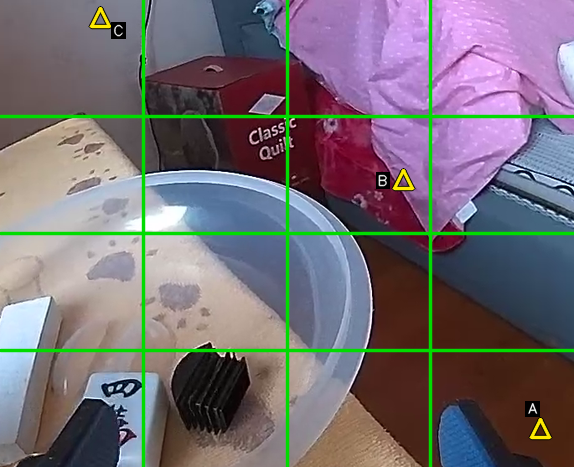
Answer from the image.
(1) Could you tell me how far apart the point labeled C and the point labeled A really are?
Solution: The distance is about 172 centimetres.
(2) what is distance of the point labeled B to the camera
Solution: Around 122 centimetres.
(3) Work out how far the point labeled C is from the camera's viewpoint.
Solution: Estimated at 155 centimetres.
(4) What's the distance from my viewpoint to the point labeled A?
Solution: The depth is 88 centimetres.
